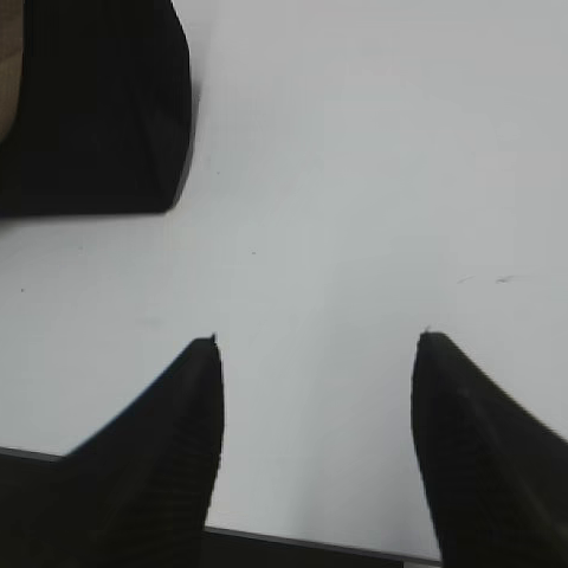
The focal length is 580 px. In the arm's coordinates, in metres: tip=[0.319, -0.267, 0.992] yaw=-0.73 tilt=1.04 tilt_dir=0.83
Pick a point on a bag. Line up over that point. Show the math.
Bag: at (70, 94)
Where the gripper would land: (306, 556)
Offset right in the image ≈ -0.141 m
Offset up in the image ≈ 0.232 m
Image right, in the arm's axes = (cos(yaw), sin(yaw)) = (cos(-0.73), sin(-0.73)) = (0.745, -0.667)
Image up, in the arm's axes = (-sin(yaw), cos(yaw)) = (0.667, 0.745)
Move = offset right × image right + offset up × image up = -0.141 × (0.745, -0.667) + 0.232 × (0.667, 0.745) = (0.050, 0.267) m
Goal = tip + move = (0.319, -0.267) + (0.050, 0.267) = (0.369, 0.000) m
Distance to move = √(0.050² + 0.267²) = 0.272 m
Lined up before the move (within 0.02 m)? 0.272 ≥ 0.02, so no
